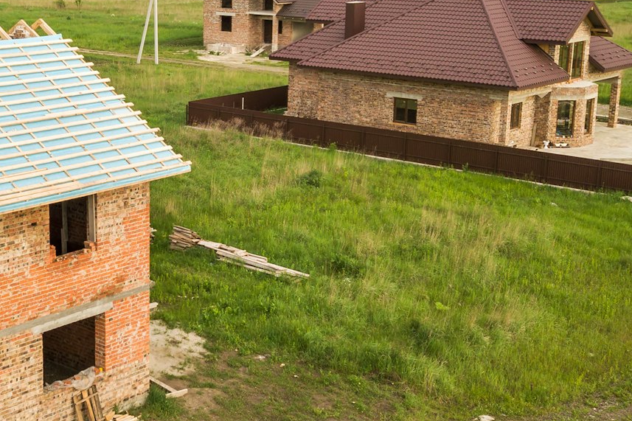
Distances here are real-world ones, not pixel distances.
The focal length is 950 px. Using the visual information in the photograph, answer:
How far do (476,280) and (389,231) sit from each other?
3386 millimetres

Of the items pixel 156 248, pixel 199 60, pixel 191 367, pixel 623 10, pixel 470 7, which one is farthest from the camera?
pixel 623 10

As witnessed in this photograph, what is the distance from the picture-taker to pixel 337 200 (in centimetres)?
2705

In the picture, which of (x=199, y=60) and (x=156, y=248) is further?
(x=199, y=60)

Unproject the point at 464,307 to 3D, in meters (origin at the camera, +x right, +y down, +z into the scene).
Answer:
(2.98, 1.96, 20.58)

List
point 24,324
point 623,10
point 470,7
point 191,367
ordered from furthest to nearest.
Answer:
point 623,10 → point 470,7 → point 191,367 → point 24,324

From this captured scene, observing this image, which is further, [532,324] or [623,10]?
[623,10]

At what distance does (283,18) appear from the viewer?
5289 centimetres

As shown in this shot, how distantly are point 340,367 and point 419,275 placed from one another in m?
4.72

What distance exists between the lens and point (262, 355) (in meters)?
18.3

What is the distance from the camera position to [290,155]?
31599 mm

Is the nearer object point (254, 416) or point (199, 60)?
point (254, 416)

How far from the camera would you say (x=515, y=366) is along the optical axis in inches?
718

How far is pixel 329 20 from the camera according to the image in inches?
1754

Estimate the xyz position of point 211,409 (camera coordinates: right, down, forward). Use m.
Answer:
(-1.76, 3.32, 16.03)

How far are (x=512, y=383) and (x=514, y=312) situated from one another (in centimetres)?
272

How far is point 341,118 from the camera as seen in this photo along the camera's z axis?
35.8m

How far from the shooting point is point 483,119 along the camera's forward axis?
32628 mm

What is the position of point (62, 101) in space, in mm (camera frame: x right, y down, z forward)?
(-4161, -1793, 15214)

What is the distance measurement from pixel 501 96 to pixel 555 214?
660cm

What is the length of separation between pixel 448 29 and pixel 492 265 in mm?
14383

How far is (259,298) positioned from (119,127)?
6213 mm

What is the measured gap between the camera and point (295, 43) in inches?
1474
